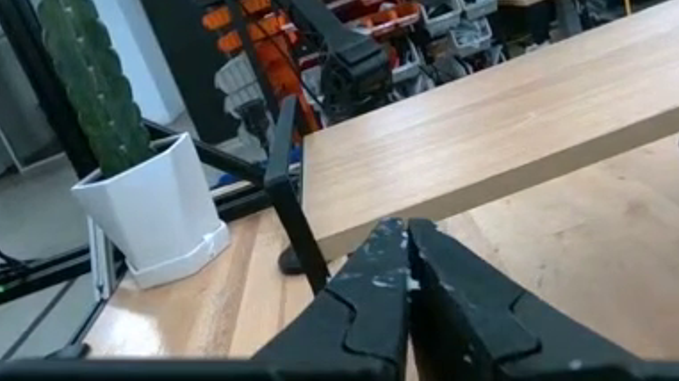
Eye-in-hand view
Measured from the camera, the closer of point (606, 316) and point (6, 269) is point (606, 316).
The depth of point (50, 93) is 0.713 meters.
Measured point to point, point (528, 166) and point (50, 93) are 0.645 meters apart.
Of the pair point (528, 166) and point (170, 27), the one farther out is point (170, 27).
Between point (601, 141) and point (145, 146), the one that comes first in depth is point (601, 141).
